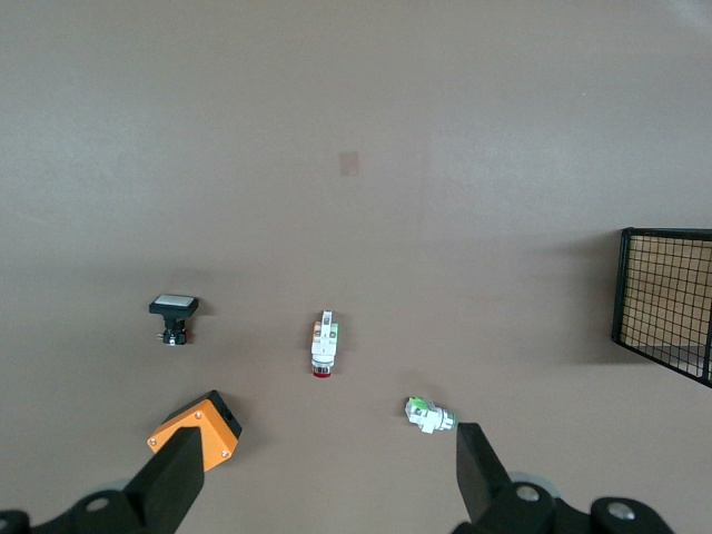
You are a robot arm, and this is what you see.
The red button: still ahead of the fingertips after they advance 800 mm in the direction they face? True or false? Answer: false
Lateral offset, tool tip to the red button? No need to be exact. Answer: The sideways correction needed to align the end effector with the red button is 35 mm left.
